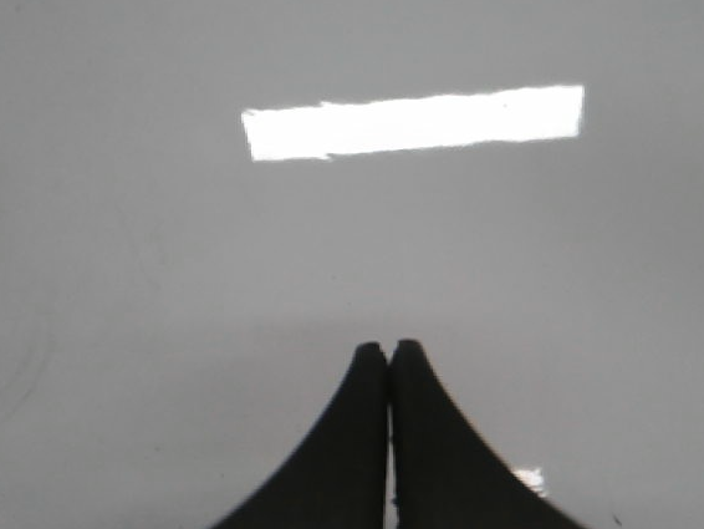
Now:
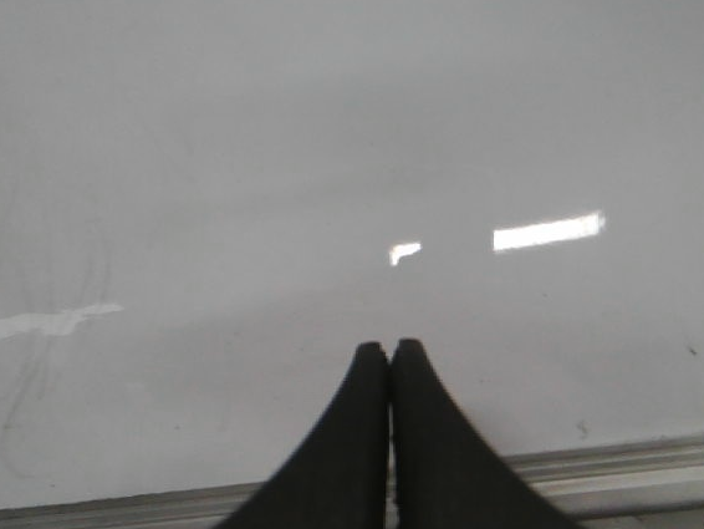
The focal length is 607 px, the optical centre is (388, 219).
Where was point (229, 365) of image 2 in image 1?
[145, 485]
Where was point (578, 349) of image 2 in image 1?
hidden
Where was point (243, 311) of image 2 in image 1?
[174, 427]
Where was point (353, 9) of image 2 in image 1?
[338, 166]
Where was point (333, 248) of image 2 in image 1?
[280, 372]
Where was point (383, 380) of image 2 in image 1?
on the gripper
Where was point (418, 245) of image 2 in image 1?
hidden
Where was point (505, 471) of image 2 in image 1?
on the gripper
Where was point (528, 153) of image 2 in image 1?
[473, 308]
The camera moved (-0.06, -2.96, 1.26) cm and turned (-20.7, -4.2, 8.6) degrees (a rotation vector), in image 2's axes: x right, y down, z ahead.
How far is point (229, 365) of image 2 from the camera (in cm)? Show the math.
Same point in image 1: (145, 485)
Lens distortion: small
Corrected for the turn = (145, 485) rotated by (20.7, 4.2, -8.6) degrees = (237, 274)
Parallax in y = 274 − 365 = -91 px
Pixels from centre = 274 − 219 = 55 px
Depth = (focal length × move down − pixels from centre × move ahead) / parallax = (607 × (-2.96) − 55 × 1.26) / (-91) = (-1796.72 − 69.3) / (-91) = -1866.02 / (-91) = 20.5 cm
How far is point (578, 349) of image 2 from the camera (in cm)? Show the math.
Same point in image 1: hidden, so can't triangulate
Depth by eye ≈ 18.8 cm
